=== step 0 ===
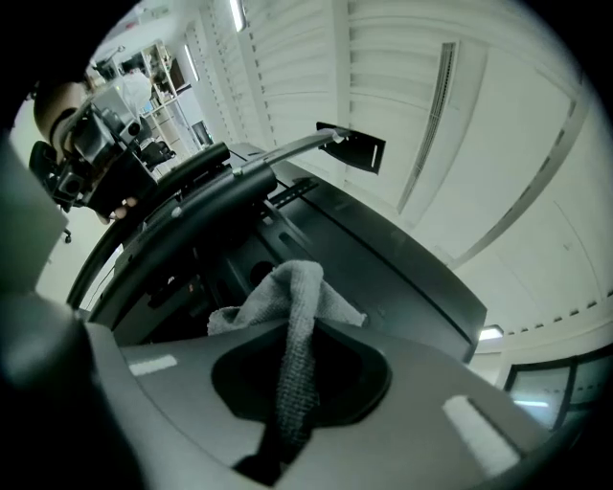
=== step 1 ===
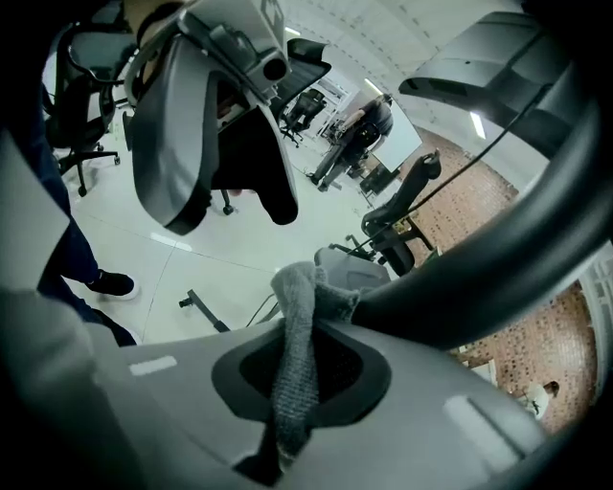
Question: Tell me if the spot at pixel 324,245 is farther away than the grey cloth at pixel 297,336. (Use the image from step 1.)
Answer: yes

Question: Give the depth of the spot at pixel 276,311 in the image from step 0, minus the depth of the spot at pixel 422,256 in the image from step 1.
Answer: -2.297 metres

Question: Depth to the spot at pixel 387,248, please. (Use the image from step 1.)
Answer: about 0.973 metres

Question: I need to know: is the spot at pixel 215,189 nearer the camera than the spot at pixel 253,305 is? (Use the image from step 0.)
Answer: no

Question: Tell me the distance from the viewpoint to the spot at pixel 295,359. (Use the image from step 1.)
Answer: about 0.083 metres

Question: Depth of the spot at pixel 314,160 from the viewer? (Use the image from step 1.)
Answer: about 2.865 metres

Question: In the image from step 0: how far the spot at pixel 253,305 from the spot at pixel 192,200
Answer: about 0.151 metres

